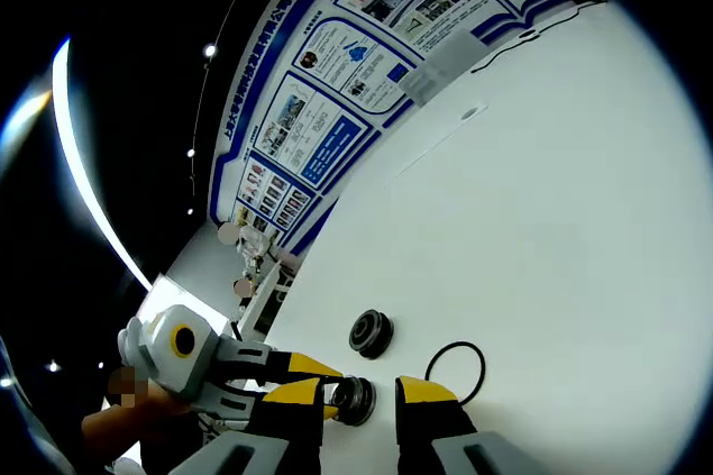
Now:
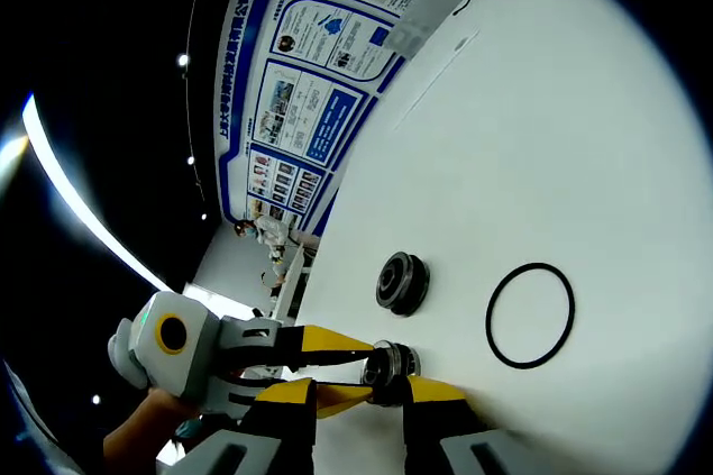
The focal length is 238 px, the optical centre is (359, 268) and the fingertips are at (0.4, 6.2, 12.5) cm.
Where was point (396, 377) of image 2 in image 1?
[357, 404]
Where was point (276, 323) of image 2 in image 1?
[267, 347]
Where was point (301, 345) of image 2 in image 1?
[288, 366]
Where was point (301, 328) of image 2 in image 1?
[289, 354]
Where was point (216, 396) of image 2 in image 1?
[208, 398]
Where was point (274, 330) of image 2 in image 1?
[266, 352]
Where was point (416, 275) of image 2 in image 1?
[383, 330]
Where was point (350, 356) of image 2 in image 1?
[324, 379]
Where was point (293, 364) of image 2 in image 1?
[279, 380]
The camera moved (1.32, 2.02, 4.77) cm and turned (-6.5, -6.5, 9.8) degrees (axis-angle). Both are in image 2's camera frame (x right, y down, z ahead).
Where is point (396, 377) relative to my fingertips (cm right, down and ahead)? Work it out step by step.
Match in image 1: (357, 404)
Lens distortion: too large to triangulate
Depth by eye ≈ 12.0 cm
Right of the camera ≈ 2.0 cm
Down from the camera ≈ 6.0 cm
Offset = (right, down, depth) - fingertips = (2.0, 6.0, 12.0) - (0.4, 6.2, 12.5) = (1.6, -0.2, -0.5) cm
Between the fingers? yes
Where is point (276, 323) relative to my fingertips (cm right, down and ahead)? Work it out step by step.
Match in image 1: (267, 347)
Lens distortion: too large to triangulate
Depth by eye ≈ 16.5 cm
Right of the camera ≈ -6.1 cm
Down from the camera ≈ 4.1 cm
Offset = (right, down, depth) - fingertips = (-6.1, 4.1, 16.5) - (0.4, 6.2, 12.5) = (-6.5, -2.1, 4.0) cm
Between the fingers? no
